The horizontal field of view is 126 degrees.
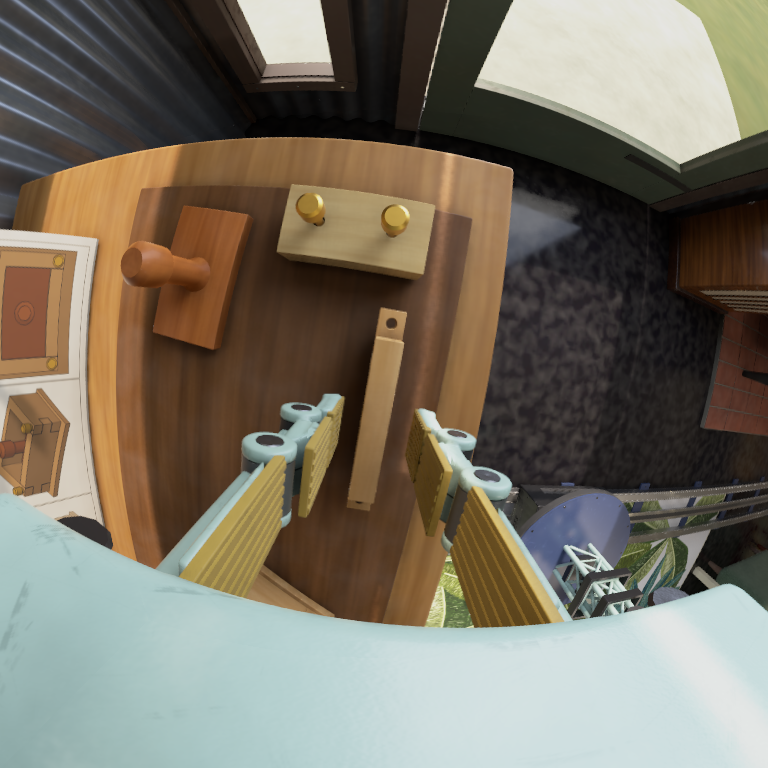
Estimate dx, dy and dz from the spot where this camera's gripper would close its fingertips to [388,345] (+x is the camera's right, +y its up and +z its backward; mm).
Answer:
(8, 54, -8)

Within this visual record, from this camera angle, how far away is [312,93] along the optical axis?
0.759m

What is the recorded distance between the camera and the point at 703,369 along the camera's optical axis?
3.578 ft

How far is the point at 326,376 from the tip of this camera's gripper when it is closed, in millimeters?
90

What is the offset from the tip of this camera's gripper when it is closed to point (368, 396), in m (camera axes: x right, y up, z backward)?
(-0.004, 0.024, -0.014)

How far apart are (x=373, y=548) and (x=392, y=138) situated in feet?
3.701

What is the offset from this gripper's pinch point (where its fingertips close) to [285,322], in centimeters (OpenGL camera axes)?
(-7.1, 7.9, -6.3)

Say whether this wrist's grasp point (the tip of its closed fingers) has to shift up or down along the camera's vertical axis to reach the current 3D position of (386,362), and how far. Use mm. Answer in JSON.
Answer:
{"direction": "up", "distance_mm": 44}

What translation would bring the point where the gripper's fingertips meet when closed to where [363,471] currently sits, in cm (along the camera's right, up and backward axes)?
(-0.8, -2.5, -2.3)

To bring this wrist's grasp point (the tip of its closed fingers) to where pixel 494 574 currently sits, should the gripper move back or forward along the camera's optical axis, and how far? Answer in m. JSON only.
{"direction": "back", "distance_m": 0.113}

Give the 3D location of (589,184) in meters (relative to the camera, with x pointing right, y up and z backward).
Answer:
(0.734, 0.713, -0.953)

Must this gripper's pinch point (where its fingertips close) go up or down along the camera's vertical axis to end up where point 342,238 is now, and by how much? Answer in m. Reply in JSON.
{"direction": "up", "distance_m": 0.128}

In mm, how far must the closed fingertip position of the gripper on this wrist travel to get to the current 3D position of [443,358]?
101

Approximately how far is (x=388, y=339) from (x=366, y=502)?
10.9cm

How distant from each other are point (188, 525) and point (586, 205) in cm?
136.8

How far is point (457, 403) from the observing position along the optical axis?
0.286 m

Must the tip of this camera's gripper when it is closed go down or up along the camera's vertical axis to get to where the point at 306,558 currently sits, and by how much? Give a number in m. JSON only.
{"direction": "down", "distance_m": 0.137}

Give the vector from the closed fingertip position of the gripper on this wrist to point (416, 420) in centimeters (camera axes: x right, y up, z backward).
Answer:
(2.4, 1.0, -0.7)

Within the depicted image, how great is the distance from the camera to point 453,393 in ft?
0.931

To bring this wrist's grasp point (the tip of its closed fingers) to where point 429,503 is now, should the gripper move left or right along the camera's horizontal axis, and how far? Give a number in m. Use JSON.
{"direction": "right", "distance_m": 0.024}
